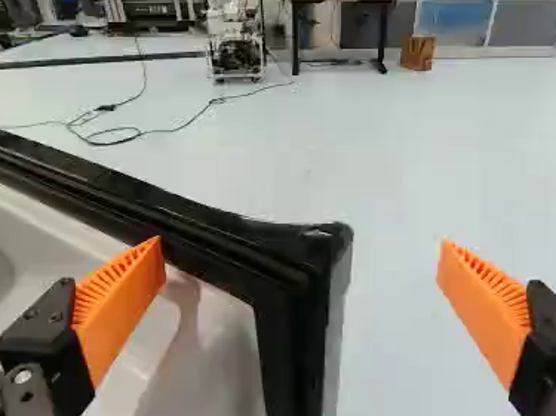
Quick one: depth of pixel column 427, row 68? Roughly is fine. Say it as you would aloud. Three hundred forty-four centimetres.
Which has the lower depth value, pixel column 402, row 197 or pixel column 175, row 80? Pixel column 402, row 197.
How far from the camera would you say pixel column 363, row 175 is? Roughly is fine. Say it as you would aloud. One hundred seventy-nine centimetres.
